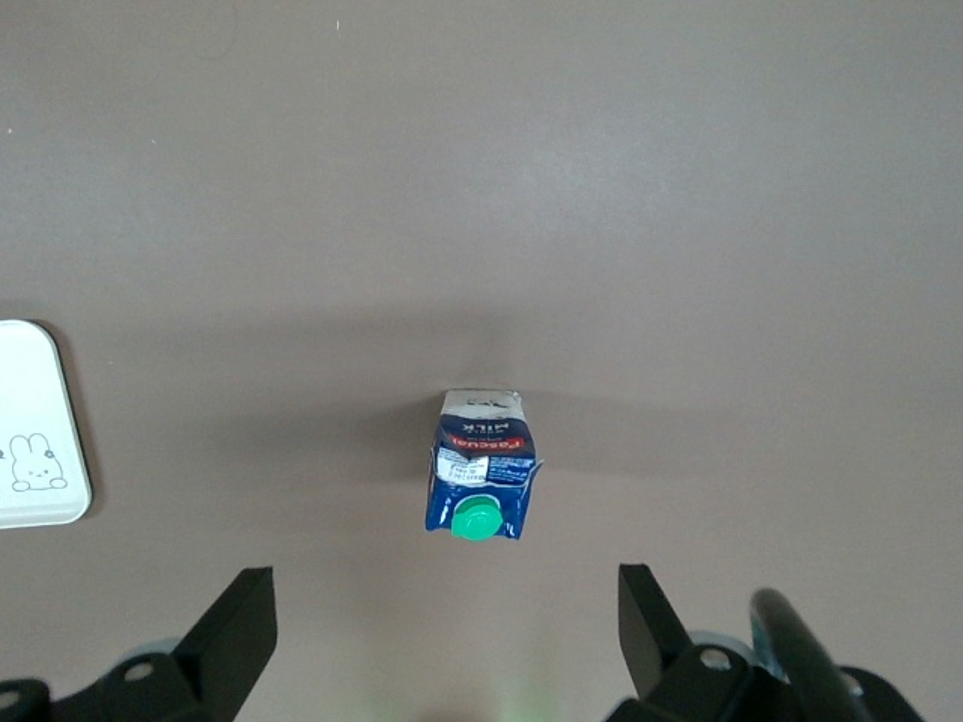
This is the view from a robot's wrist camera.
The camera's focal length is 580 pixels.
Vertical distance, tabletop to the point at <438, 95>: 0.0 cm
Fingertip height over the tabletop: 42.0 cm
